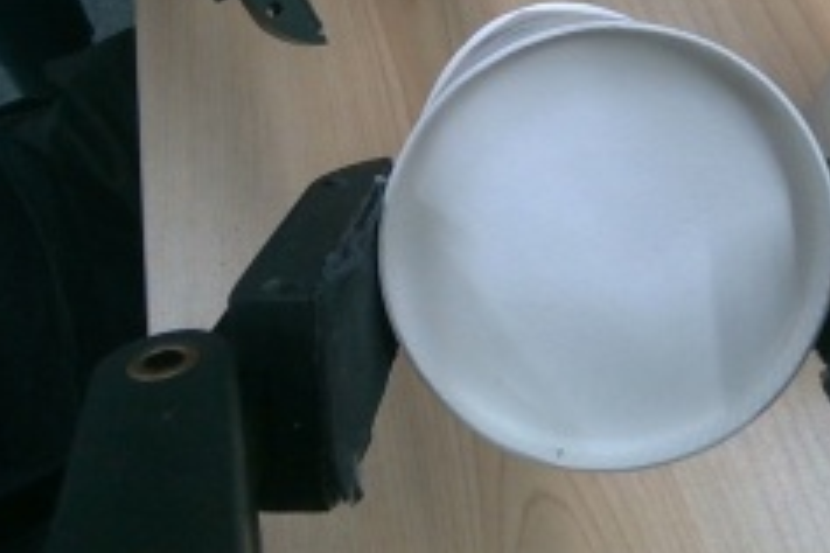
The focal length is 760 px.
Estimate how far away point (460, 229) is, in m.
0.089
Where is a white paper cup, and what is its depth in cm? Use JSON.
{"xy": [607, 232], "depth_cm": 8.9}
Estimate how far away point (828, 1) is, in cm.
26.7
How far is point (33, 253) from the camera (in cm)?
29.6
